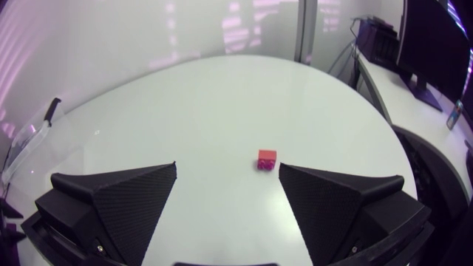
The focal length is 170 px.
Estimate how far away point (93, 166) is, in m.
0.314
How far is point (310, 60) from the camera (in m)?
0.572
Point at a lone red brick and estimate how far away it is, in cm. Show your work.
Pixel: (267, 159)
Endpoints: (257, 159), (276, 161)
Size in pixels = sqrt((276 - 257)**2 + (161 - 159)**2) = 19 px
Physical size ~ 3.2 cm
Depth = focal length * physical size / size in pixels = 170 * 3.2 / 19 = 28.6 cm
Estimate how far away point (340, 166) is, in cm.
27.4
